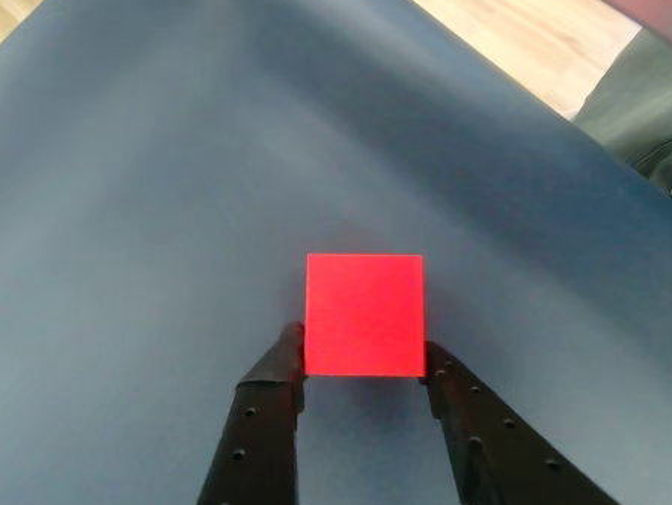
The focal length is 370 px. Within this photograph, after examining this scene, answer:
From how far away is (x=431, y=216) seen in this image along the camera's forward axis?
0.509ft

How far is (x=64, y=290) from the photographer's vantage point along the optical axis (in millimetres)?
166

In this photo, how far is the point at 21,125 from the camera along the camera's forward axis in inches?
7.04

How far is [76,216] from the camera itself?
0.170 metres

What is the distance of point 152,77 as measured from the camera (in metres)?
0.176

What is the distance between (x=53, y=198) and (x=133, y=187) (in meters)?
0.038

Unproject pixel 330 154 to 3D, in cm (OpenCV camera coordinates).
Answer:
(-0.2, -4.4, 16.3)

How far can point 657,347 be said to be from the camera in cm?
14.0

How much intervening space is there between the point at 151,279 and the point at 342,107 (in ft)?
0.370

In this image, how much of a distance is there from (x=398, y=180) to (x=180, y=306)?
0.352 feet

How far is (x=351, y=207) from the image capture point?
6.26 inches

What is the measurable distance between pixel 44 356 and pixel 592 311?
22.5 cm

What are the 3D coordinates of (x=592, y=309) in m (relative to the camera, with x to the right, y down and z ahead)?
(0.102, 0.023, 0.144)

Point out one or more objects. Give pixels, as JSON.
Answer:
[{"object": "cube", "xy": [363, 312]}]

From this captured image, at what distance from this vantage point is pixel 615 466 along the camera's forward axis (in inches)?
5.36
